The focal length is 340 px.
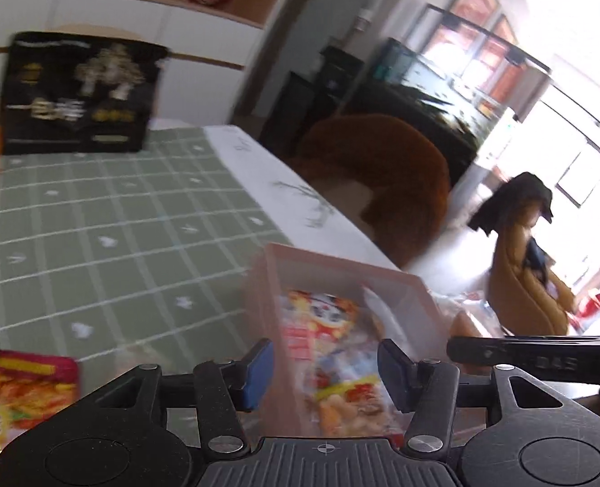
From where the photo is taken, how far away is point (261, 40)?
1.211 m

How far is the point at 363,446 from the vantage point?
57mm

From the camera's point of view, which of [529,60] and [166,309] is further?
[529,60]

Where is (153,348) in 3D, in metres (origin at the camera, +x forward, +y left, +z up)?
(0.245, 0.119, -0.082)

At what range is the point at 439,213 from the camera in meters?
0.905

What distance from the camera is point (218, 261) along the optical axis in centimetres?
35.4

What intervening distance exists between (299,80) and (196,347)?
2179 mm

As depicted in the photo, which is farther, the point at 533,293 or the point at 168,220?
the point at 533,293

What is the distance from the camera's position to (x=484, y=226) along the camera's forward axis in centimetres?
179.9

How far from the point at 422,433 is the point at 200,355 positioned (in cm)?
23.4

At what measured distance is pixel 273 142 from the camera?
2.301m

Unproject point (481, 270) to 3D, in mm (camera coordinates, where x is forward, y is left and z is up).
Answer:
(2784, -1658, -234)

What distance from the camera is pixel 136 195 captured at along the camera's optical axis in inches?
14.66

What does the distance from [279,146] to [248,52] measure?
3.412 ft

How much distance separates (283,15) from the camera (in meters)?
2.589

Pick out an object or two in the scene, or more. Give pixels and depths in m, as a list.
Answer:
- colourful snack packet (324, 328): 0.305 m

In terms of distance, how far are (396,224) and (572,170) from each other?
436.5cm
